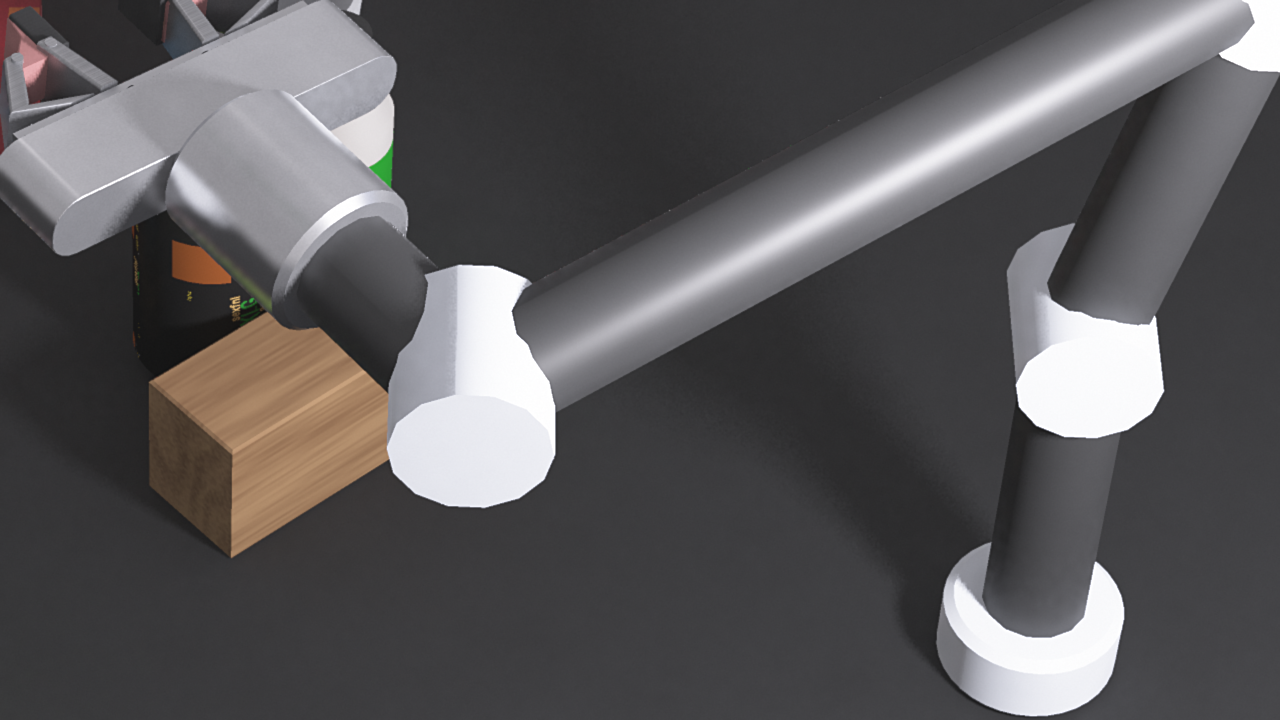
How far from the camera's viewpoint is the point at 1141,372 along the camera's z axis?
1976 millimetres

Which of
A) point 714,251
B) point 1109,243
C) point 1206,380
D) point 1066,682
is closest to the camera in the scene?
point 714,251

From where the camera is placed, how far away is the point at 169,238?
214.6 centimetres

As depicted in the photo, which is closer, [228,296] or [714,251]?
[714,251]

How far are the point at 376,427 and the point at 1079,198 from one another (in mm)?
370

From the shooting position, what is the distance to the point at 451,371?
1738mm

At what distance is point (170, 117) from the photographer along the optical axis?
5.975ft

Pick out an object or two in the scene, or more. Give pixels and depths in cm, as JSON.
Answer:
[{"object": "block", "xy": [262, 430], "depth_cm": 211.2}]

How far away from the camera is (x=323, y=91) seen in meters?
1.849

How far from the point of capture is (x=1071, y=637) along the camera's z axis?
2105 mm

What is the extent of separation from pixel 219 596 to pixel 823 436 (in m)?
0.279

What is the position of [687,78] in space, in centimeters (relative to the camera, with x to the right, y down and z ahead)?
(2.2, -13.2, 237.6)

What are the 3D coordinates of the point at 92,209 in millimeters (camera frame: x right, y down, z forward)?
(-193, -53, 1796)

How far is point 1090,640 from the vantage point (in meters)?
2.104

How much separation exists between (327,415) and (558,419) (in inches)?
4.94

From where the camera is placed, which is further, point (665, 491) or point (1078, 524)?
point (665, 491)

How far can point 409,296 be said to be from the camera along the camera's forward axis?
1.767 m

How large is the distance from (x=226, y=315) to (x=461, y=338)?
443mm
